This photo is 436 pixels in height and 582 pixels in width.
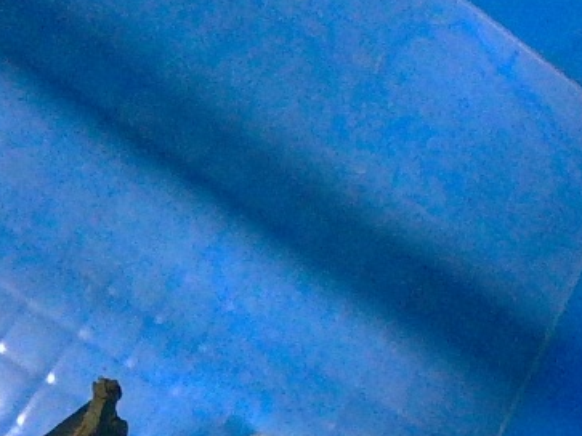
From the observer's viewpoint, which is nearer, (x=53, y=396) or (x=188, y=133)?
(x=53, y=396)

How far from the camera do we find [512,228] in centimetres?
30.2

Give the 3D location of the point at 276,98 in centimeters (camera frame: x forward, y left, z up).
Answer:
(29.7, 0.6, 5.4)

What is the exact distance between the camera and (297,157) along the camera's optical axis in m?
0.292

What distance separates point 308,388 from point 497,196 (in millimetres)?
129

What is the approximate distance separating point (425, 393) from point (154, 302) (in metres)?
0.123

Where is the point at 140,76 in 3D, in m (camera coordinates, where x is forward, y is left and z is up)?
(0.288, 0.065, 0.061)

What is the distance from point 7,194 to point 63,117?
0.039 m

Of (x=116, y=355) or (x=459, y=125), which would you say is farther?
(x=459, y=125)

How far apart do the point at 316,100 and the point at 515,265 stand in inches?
4.77

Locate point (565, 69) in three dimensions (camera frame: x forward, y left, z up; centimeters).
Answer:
(32.0, -13.7, 7.4)

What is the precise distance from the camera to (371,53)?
0.309 meters

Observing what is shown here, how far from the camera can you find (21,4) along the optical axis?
0.285m

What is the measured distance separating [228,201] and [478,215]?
117 millimetres

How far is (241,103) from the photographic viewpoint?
0.963 ft

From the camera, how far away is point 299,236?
0.284 meters

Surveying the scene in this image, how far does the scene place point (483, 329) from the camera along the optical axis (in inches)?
11.32

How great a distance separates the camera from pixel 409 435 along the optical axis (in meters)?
0.269

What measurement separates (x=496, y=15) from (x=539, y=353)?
0.545ft

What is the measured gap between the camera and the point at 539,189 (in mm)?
309

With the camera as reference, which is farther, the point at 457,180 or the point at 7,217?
the point at 457,180
